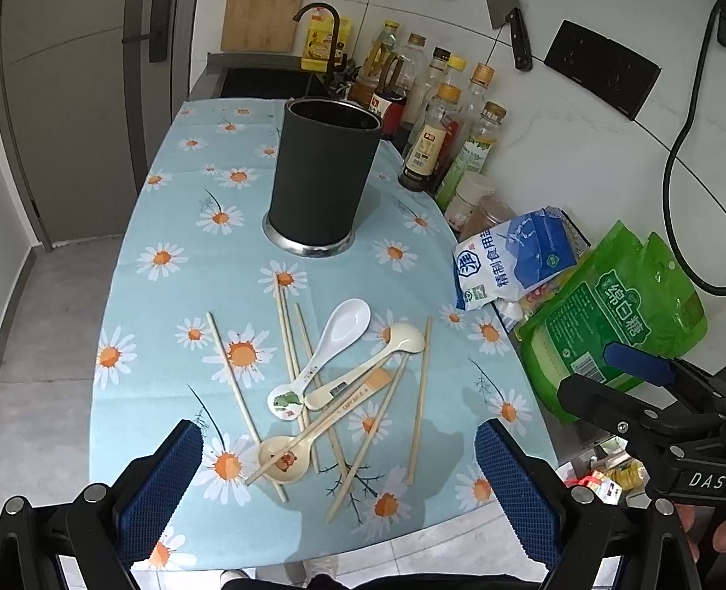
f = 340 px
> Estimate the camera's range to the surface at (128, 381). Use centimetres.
approx. 24.4cm
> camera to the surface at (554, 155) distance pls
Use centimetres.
approx. 39.1cm
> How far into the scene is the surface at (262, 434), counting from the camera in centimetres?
approx. 25.6cm
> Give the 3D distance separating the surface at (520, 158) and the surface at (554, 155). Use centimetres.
approx. 6.8cm
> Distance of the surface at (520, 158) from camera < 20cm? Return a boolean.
false
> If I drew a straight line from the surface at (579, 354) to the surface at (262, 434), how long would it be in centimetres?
approx. 34.0cm
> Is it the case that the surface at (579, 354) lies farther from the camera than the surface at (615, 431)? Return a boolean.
true
